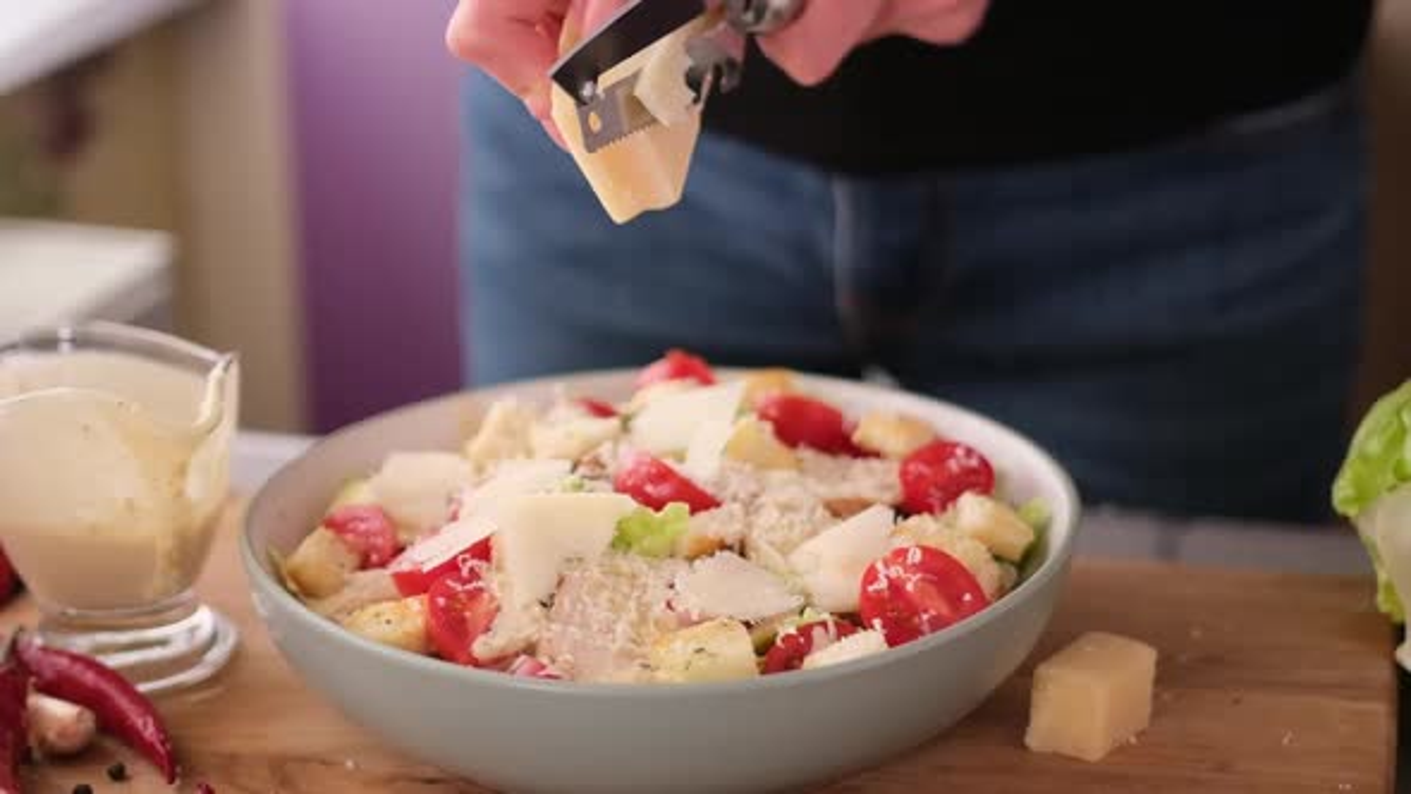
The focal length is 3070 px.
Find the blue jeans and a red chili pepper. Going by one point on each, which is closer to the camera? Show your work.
Blue jeans: at (972, 292), depth ≈ 122.7 cm
Red chili pepper: at (101, 699), depth ≈ 91.5 cm
Compare the depths: 91.5 < 122.7
Closer to the camera: red chili pepper
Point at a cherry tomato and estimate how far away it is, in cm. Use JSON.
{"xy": [917, 594], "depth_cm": 86.7}
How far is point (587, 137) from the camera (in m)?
0.893
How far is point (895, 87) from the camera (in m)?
1.161
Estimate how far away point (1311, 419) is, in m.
1.273
